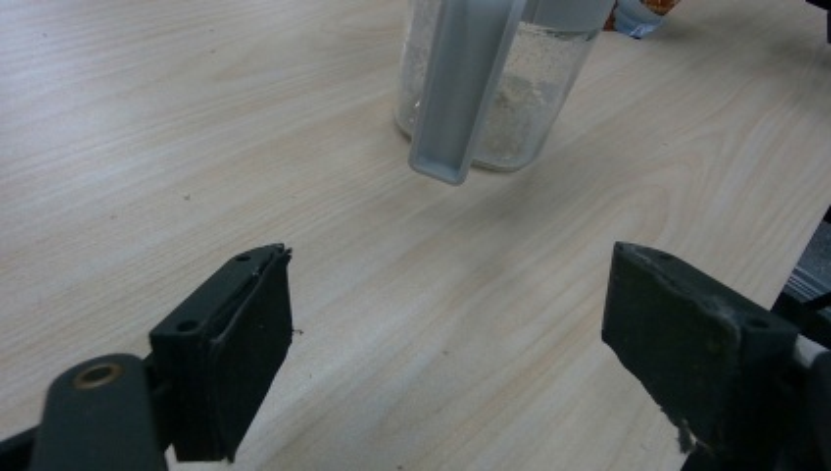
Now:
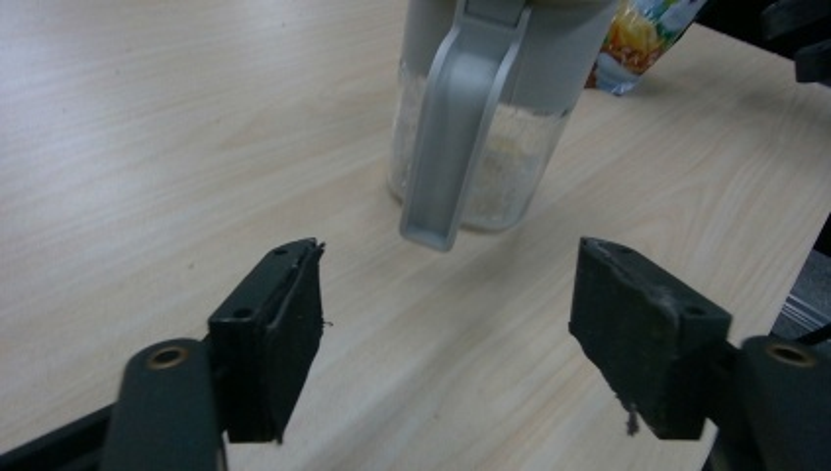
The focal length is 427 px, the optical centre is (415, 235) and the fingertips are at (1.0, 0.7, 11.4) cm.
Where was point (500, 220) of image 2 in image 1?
[513, 160]
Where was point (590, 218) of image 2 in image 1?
[606, 162]
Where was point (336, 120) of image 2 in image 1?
[340, 54]
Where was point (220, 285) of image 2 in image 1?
[218, 218]
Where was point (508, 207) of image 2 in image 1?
[521, 146]
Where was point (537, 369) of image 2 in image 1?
[551, 309]
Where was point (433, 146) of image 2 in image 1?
[448, 67]
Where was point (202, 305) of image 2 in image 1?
[199, 237]
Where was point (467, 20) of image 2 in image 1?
out of view
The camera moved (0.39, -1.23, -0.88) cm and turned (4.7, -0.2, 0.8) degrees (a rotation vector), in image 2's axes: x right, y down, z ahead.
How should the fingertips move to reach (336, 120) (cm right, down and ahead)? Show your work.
In image 1: (340, 54)
Lens distortion: small
With the camera's turn undone = (340, 54) rotated by (-4.7, 0.2, -0.8) degrees = (342, 95)
Shift in y = 95 - 120 = -25 px
Pixels from centre = 95 - 235 = -140 px
Depth = (focal length * move down - pixels from centre * move ahead) / shift = (427 * (-1.23) - (-140) * (-0.88)) / (-25) = (-525.21 - 123.2) / (-25) = -648.41 / (-25) = 25.9 cm
Right of the camera = (x - centre x) * depth / focal length = (336 - 415) * 25.9 / 427 = -4.8 cm
Down from the camera = (y - centre y) * depth / focal length = (120 - 235) * 25.9 / 427 = -7.0 cm
From the fingertips = (right, down, depth) - fingertips = (-4.8, -7.0, 25.9) - (1.0, 0.7, 11.4) = (-5.8, -7.7, 14.5) cm
Would the fingertips close on that exact spot? no
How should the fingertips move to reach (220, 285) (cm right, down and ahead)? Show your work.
In image 1: (218, 218)
Lens distortion: small
With the camera's turn undone = (218, 218) rotated by (-4.7, 0.2, -0.8) degrees = (220, 256)
Shift in y = 256 - 285 = -29 px
Pixels from centre = 256 - 235 = 21 px
Depth = (focal length * move down - pixels from centre * move ahead) / shift = (427 * (-1.23) - 21 * (-0.88)) / (-29) = (-525.21 - (-18.48)) / (-29) = -506.73 / (-29) = 17.5 cm
Right of the camera = (x - centre x) * depth / focal length = (220 - 415) * 17.5 / 427 = -8.0 cm
Down from the camera = (y - centre y) * depth / focal length = (285 - 235) * 17.5 / 427 = 2.0 cm
From the fingertips = (right, down, depth) - fingertips = (-8.0, 2.0, 17.5) - (1.0, 0.7, 11.4) = (-9.0, 1.3, 6.1) cm
Would the fingertips close on that exact spot? no
